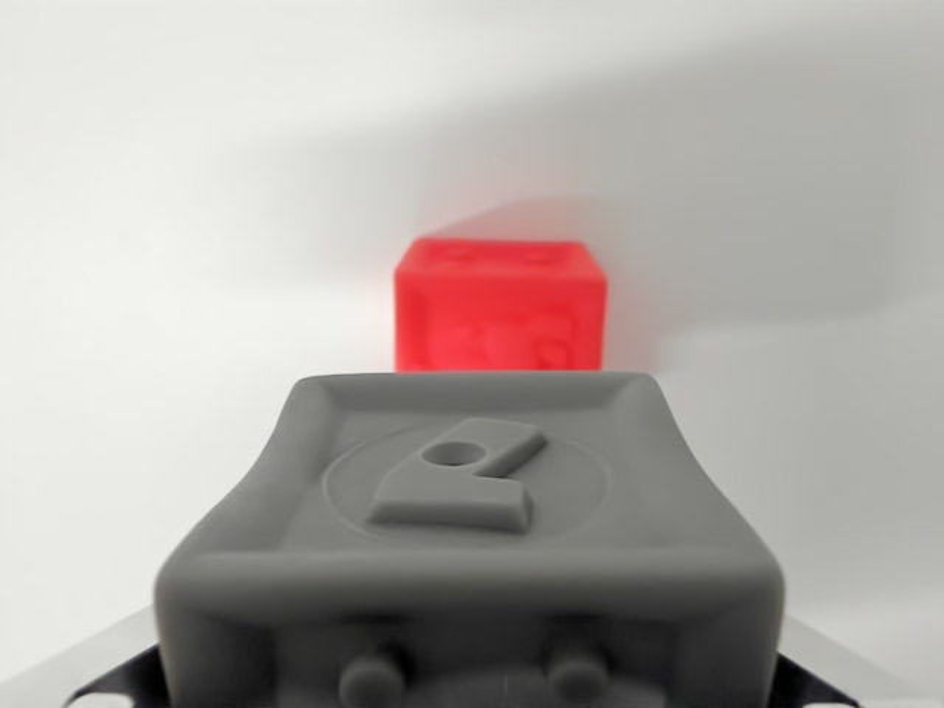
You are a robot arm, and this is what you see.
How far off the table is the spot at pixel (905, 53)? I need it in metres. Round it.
0.00 m
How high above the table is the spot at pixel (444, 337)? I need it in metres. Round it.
0.05 m
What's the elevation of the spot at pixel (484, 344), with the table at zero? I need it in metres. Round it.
0.05 m
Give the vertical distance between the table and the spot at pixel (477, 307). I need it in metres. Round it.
0.05 m
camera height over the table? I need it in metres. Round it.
0.24 m
